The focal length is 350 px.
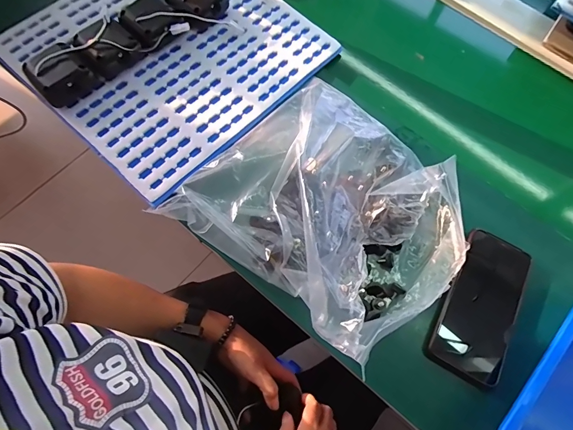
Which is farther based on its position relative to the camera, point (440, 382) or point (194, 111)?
point (194, 111)

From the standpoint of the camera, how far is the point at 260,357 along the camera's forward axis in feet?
1.550

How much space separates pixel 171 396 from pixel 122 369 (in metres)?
0.042

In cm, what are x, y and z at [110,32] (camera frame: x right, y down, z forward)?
(-22.2, -23.0, 43.8)

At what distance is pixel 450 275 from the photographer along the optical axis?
1.284ft

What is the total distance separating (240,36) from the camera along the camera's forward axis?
49.2 centimetres

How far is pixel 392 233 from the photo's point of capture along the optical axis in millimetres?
389

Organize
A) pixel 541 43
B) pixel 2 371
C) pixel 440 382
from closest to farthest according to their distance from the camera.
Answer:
pixel 2 371 → pixel 440 382 → pixel 541 43

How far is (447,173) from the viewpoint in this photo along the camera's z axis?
0.381 meters

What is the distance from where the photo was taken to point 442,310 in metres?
0.379

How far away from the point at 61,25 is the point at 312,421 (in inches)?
24.45

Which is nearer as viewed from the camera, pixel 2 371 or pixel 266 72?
pixel 2 371

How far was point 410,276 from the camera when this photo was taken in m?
0.399

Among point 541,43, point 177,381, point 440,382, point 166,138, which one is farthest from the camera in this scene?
point 541,43

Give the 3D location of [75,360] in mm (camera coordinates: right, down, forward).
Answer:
(-143, 99, 236)

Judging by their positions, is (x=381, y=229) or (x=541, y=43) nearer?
(x=381, y=229)

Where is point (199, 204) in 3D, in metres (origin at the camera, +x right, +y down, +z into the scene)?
(-0.099, -0.011, 0.396)

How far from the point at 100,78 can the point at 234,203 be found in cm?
24.5

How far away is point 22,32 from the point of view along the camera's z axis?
47.7 centimetres

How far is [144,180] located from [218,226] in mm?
105

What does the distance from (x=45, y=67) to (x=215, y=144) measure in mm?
224

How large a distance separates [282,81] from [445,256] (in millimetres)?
306

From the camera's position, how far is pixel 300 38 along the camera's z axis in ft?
1.647
